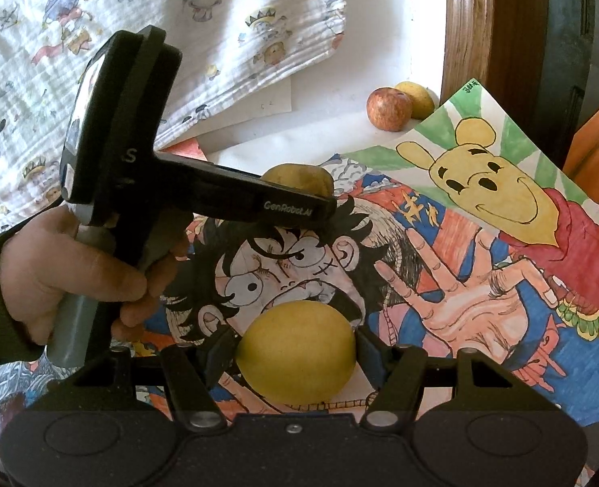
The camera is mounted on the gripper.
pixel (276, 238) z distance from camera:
0.252 m
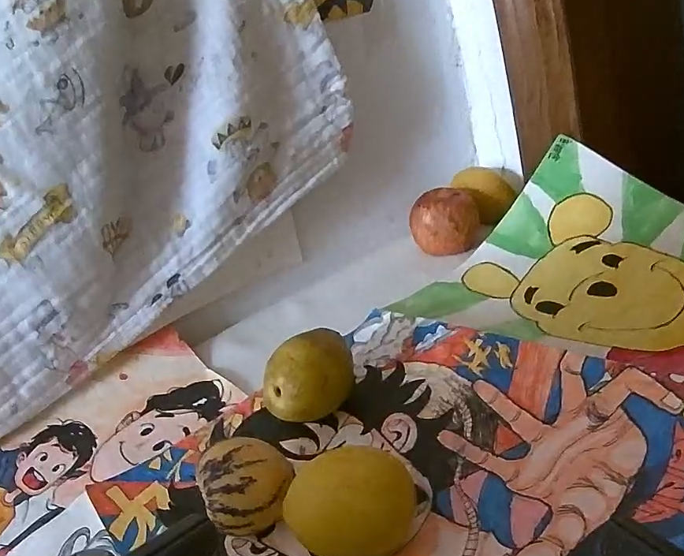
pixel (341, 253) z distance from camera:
0.570 m
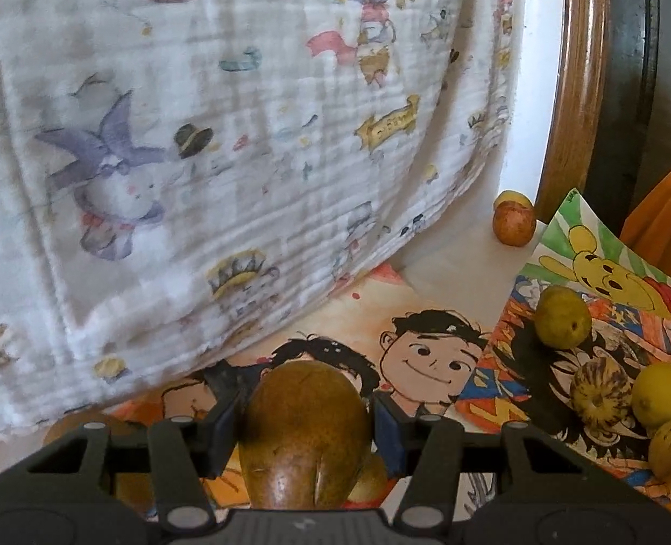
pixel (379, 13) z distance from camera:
0.203 m
